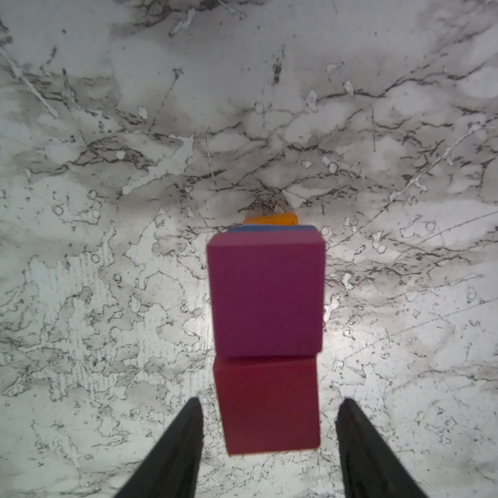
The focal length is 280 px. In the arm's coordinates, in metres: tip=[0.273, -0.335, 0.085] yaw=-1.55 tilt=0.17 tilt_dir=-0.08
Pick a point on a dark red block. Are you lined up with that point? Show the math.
Dark red block: at (267, 389)
Going straight down, the gripper lands at: (266, 417)
Error right in the image ≈ 0.000 m
Error up in the image ≈ 0.019 m
Image right, in the arm's axes = (cos(yaw), sin(yaw)) = (cos(-1.55), sin(-1.55)) = (0.021, -1.000)
Image up, in the arm's axes = (-sin(yaw), cos(yaw)) = (1.000, 0.021)
Move = error right · image right + error up · image up = 0.000 · (0.021, -1.000) + 0.019 · (1.000, 0.021) = (0.019, 0.000) m
Target = tip + move = (0.273, -0.335) + (0.019, 0.000) = (0.292, -0.335) m
Distance to move = √(0.019² + 0.000²) = 0.019 m
Lined up (within 0.02 m)? 0.019 < 0.02, so yes
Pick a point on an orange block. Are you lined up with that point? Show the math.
Orange block: at (289, 216)
Going straight down, the gripper lands at: (266, 417)
Error right in the image ≈ 0.014 m
Error up in the image ≈ 0.052 m
Image right, in the arm's axes = (cos(yaw), sin(yaw)) = (cos(-1.55), sin(-1.55)) = (0.021, -1.000)
Image up, in the arm's axes = (-sin(yaw), cos(yaw)) = (1.000, 0.021)
Move = error right · image right + error up · image up = 0.014 · (0.021, -1.000) + 0.052 · (1.000, 0.021) = (0.052, -0.013) m
Target = tip + move = (0.273, -0.335) + (0.052, -0.013) = (0.325, -0.348) m
Distance to move = √(0.052² + (-0.013)²) = 0.054 m
Lined up (within 0.02 m)? 0.054 ≥ 0.02, so no
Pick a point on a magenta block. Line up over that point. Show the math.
Magenta block: at (264, 267)
Going straight down, the gripper lands at: (266, 417)
Error right in the image ≈ -0.001 m
Error up in the image ≈ 0.053 m
Image right, in the arm's axes = (cos(yaw), sin(yaw)) = (cos(-1.55), sin(-1.55)) = (0.021, -1.000)
Image up, in the arm's axes = (-sin(yaw), cos(yaw)) = (1.000, 0.021)
Move = error right · image right + error up · image up = -0.001 · (0.021, -1.000) + 0.053 · (1.000, 0.021) = (0.053, 0.002) m
Target = tip + move = (0.273, -0.335) + (0.053, 0.002) = (0.326, -0.333) m
Distance to move = √(0.053² + 0.002²) = 0.053 m
Lined up before the move (within 0.02 m)? 0.053 ≥ 0.02, so no
